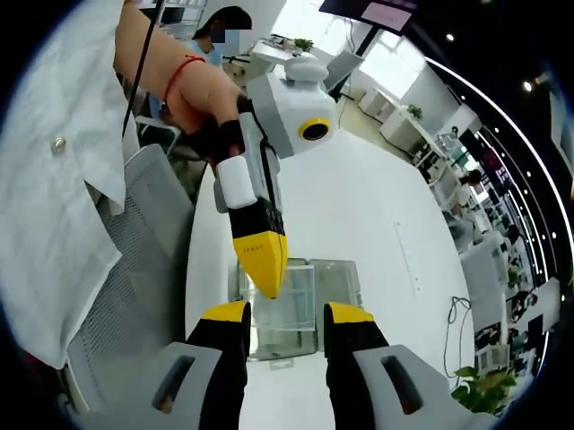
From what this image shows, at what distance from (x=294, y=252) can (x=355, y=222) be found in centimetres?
21.1

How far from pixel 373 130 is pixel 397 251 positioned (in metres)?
3.796

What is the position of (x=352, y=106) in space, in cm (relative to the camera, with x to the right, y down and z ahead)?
(161.0, -278.5, 387.6)

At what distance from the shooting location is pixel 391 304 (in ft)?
1.276

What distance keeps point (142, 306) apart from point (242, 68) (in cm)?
390.1

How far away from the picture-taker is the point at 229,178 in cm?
11.2

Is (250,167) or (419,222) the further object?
(419,222)

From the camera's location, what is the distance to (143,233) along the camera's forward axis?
206 mm

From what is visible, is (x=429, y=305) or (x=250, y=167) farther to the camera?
(x=429, y=305)

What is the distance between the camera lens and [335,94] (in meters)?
0.793

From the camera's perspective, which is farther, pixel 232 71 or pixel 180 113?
pixel 232 71

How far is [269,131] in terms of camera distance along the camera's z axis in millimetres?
140

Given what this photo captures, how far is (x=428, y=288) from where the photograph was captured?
47.4 centimetres

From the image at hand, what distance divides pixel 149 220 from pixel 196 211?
0.391ft

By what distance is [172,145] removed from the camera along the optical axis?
2.335 ft

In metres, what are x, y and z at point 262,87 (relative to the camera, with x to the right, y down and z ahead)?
(-0.020, -0.104, 0.122)

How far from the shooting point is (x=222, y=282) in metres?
0.288

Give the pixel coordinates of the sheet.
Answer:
(291,304)
